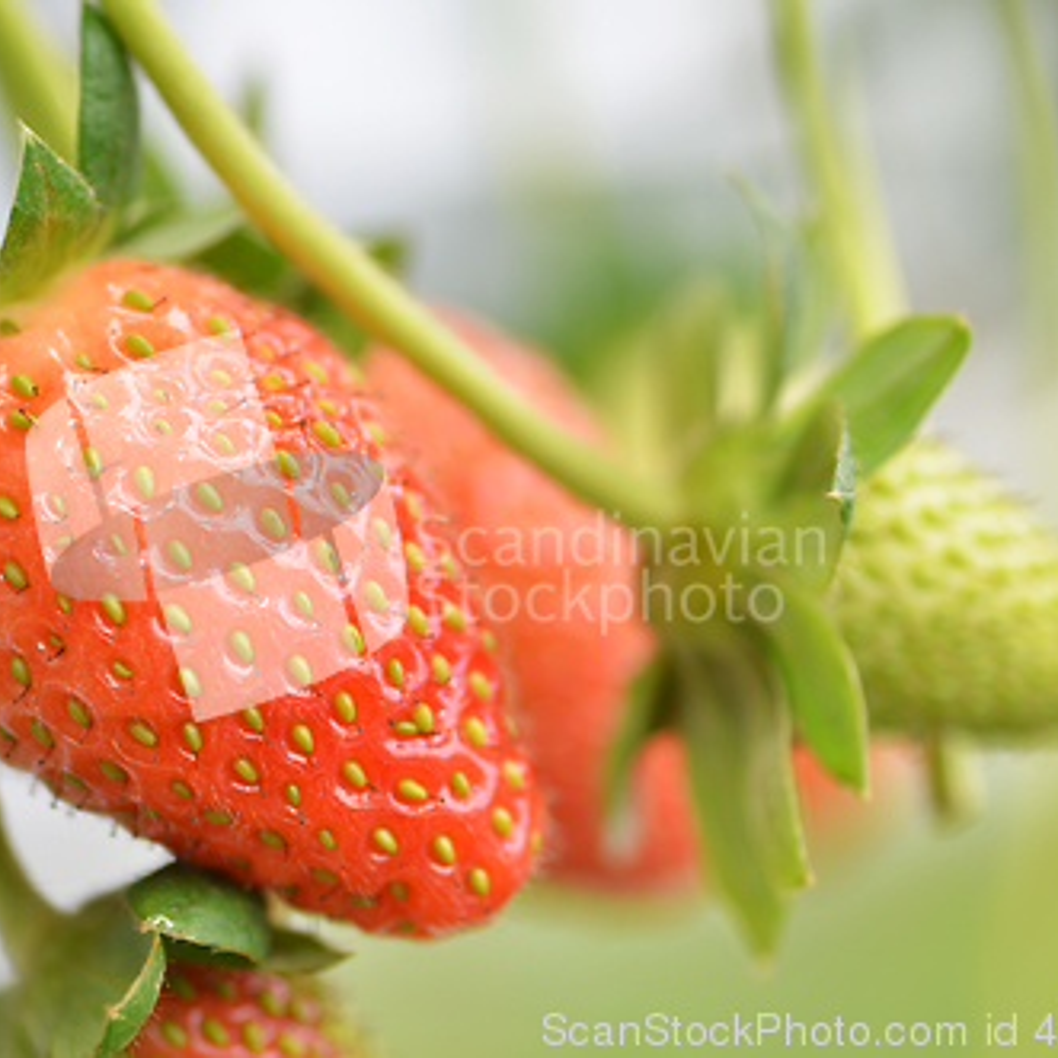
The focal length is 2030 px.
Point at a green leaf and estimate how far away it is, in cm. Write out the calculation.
Location: (743, 787)
Opposite edges: (720, 653), (771, 950)
Apparent span = √((771 - 720)² + (950 - 653)²) = 301 px
True span ≈ 1.8 cm
Distance from the camera = focal length · true span / apparent span = 2030 · 1.8 / 301 = 12.1 cm
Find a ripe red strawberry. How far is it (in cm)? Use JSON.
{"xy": [135, 669], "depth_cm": 9.5}
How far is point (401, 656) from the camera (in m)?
0.099
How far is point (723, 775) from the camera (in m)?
0.124
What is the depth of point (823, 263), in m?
0.134
